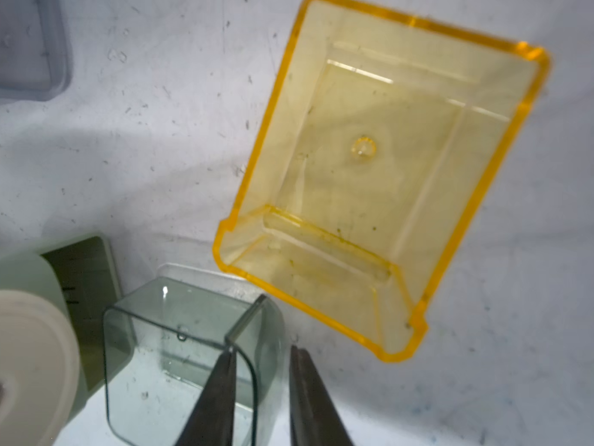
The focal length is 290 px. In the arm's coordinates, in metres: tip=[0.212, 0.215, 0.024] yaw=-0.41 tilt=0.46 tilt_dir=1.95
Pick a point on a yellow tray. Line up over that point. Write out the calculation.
Yellow tray: at (402, 100)
Spot straight below the gripper: (265, 366)
Offset right in the image ≈ 0.037 m
Offset up in the image ≈ 0.078 m
Image right, in the arm's axes = (cos(yaw), sin(yaw)) = (cos(-0.41), sin(-0.41)) = (0.917, -0.399)
Image up, in the arm's axes = (-sin(yaw), cos(yaw)) = (0.399, 0.917)
Move = offset right × image right + offset up × image up = 0.037 × (0.917, -0.399) + 0.078 × (0.399, 0.917) = (0.065, 0.057) m
Target = tip + move = (0.212, 0.215) + (0.065, 0.057) = (0.277, 0.272) m
Distance to move = √(0.065² + 0.057²) = 0.086 m
Lined up already (within 0.02 m)? 0.086 ≥ 0.02, so no
